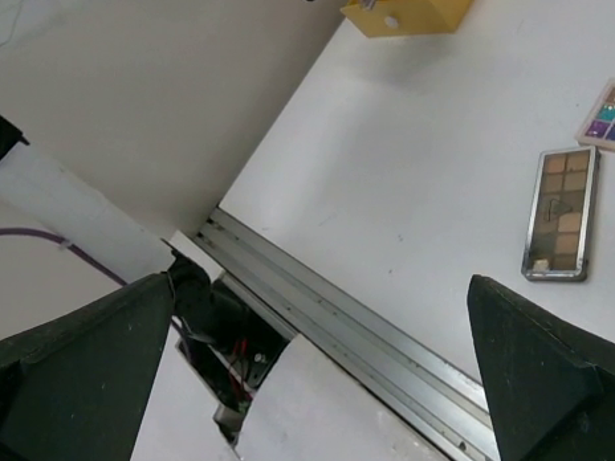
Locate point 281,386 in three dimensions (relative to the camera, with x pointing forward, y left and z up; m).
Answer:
(0.577, 0.028, -0.171)

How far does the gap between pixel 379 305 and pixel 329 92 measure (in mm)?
400

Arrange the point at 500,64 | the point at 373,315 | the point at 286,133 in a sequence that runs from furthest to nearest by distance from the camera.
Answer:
the point at 286,133 > the point at 500,64 > the point at 373,315

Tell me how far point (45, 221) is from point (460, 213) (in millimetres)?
403

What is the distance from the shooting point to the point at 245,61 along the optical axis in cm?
88.0

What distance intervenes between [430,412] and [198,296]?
28.4 cm

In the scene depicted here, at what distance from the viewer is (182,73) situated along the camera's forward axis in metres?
0.834

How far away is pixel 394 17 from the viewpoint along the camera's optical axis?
0.719m

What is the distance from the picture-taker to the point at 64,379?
96mm

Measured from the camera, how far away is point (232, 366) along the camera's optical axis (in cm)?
64.2

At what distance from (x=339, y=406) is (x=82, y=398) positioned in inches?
17.29

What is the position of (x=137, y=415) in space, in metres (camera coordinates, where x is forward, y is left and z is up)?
(0.129, 0.041, -0.045)

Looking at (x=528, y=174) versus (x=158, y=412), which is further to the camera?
(x=158, y=412)

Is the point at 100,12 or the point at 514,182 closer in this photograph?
the point at 514,182

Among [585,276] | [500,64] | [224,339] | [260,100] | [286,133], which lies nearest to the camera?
[585,276]

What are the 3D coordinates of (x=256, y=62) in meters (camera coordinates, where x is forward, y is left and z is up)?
(0.891, 0.087, 0.287)

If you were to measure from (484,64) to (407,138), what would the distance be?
0.413ft

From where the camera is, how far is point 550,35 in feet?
1.826

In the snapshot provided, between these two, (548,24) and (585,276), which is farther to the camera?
(548,24)

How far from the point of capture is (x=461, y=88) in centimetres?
61.4

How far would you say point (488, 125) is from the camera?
1.830 feet

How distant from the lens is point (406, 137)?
63.9 cm

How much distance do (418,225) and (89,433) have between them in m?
0.487
